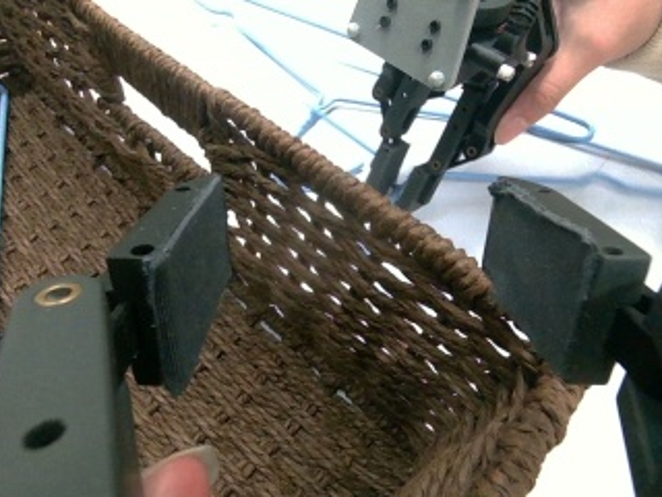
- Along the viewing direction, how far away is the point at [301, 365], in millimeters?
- approx. 221 mm
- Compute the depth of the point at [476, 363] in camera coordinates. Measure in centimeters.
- approx. 13.7 cm
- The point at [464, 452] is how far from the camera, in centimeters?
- approx. 11.9 cm
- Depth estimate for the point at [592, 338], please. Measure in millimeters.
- approx. 80 mm
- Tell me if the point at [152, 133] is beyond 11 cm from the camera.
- yep
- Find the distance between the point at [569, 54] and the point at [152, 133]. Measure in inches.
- approx. 8.1 in
